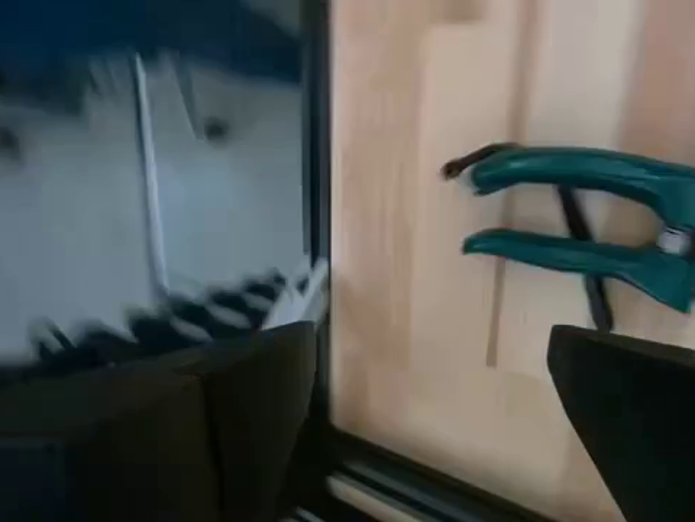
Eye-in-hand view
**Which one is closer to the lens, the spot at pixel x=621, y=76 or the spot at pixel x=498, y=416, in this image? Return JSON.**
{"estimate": "spot at pixel x=621, y=76"}

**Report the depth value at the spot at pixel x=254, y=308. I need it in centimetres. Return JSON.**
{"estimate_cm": 33.2}

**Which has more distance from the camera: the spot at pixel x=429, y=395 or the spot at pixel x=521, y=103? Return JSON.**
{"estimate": "spot at pixel x=429, y=395"}

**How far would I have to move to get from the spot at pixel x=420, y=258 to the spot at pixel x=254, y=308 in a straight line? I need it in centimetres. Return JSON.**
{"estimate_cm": 14.4}

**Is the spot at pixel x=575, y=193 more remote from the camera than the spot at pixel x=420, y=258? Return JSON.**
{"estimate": false}

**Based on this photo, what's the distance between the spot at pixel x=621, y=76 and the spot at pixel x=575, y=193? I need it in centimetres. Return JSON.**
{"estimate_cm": 4.6}

